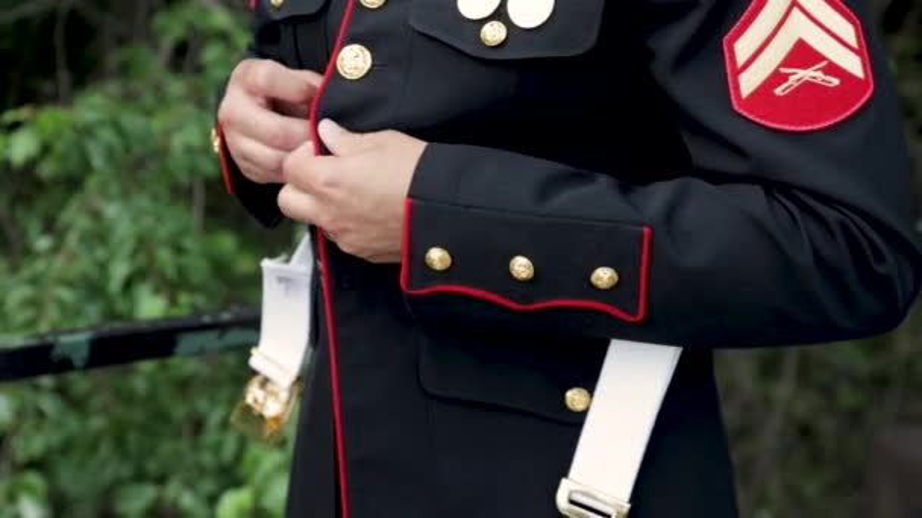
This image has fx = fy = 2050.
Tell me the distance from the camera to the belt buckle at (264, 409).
1.62 meters.
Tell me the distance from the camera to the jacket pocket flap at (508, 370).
1.37 meters.
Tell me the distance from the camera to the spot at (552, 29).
1.32 meters.
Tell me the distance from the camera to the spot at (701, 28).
1.27 meters.
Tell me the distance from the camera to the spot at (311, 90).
1.43 meters.
